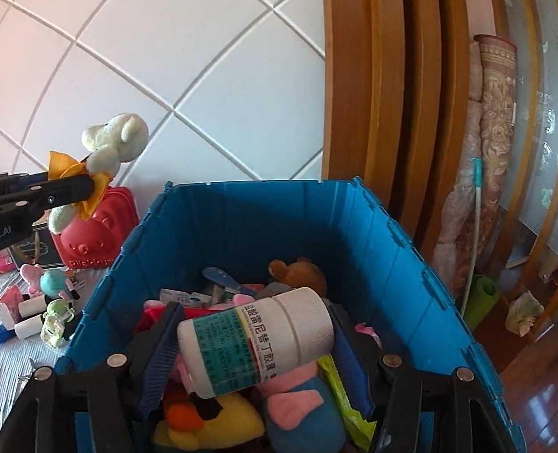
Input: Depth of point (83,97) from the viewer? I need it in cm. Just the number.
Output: 58.7
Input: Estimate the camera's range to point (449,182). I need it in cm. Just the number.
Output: 80.5
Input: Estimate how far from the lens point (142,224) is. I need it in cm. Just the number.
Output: 37.2
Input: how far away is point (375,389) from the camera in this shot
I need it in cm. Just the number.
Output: 6.7
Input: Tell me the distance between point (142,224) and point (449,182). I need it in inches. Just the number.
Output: 36.9
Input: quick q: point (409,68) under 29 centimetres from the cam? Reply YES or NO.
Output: NO
